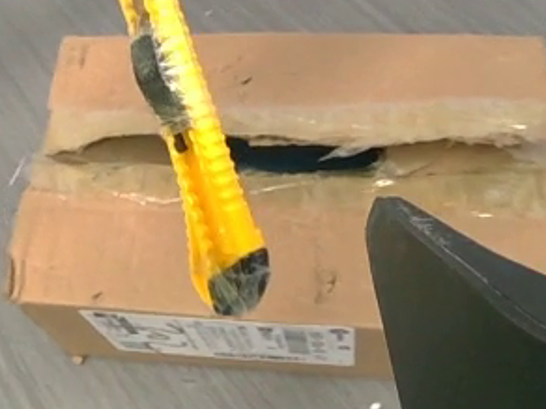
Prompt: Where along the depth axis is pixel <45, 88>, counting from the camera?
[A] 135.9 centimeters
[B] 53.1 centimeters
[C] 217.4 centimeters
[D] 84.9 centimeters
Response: B

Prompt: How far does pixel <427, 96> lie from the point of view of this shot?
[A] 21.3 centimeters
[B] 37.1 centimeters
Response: B

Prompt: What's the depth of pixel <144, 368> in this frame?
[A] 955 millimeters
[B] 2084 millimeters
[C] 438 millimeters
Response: C

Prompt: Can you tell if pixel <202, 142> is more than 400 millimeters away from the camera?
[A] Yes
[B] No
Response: B

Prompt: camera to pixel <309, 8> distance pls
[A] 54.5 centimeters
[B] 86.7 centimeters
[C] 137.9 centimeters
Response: A

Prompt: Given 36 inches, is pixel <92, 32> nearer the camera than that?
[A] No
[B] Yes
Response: B

